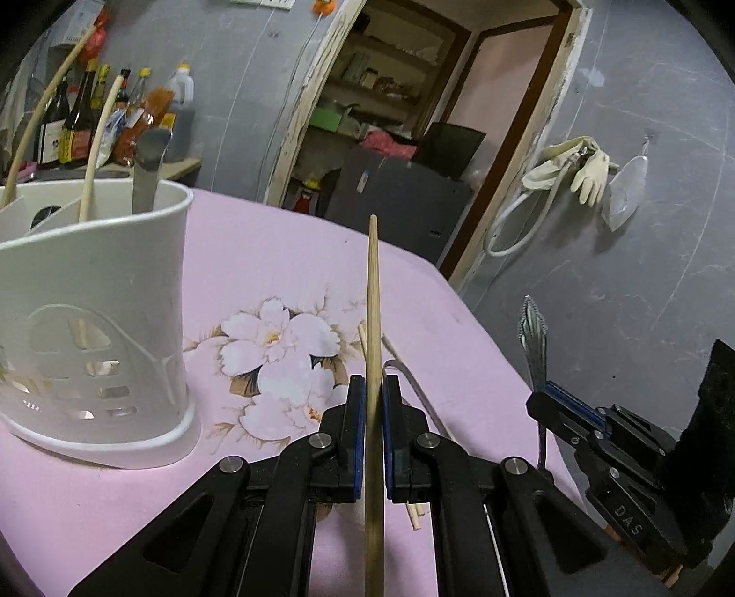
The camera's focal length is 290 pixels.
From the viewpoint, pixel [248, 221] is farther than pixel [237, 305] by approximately 13 centimetres.
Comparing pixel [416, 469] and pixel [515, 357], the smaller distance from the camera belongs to pixel [416, 469].
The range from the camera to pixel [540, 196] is 81 centimetres.
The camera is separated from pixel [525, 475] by 6 centimetres.
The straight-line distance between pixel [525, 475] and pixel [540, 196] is 101 centimetres.
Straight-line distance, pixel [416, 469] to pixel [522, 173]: 102 centimetres.
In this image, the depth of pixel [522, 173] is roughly 81 centimetres.
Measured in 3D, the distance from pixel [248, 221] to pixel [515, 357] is 89 centimetres.
